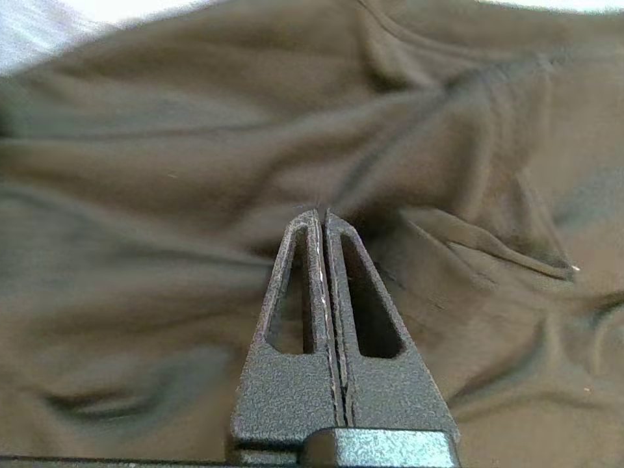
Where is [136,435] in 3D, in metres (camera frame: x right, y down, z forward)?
(-0.057, 0.065, 0.131)

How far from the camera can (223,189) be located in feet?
0.45

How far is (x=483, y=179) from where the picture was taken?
16.1cm

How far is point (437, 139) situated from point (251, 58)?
0.232 ft

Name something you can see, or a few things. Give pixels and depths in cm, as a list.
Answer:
- cloth (127, 195): 13.1 cm

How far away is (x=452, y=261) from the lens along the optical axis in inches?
6.37

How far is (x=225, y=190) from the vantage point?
0.451ft

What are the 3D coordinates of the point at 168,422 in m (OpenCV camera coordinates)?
(-0.047, 0.061, 0.133)

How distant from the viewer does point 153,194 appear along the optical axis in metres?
0.13

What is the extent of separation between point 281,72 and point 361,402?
0.11 m

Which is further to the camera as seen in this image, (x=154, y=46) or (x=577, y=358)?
(x=577, y=358)

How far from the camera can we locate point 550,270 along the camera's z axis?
174 millimetres

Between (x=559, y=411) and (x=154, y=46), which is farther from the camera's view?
(x=559, y=411)

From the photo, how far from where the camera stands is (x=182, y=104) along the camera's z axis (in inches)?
5.41

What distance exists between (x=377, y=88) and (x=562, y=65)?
0.252 ft

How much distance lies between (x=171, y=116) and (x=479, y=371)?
147 millimetres

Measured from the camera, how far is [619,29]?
17.8 centimetres
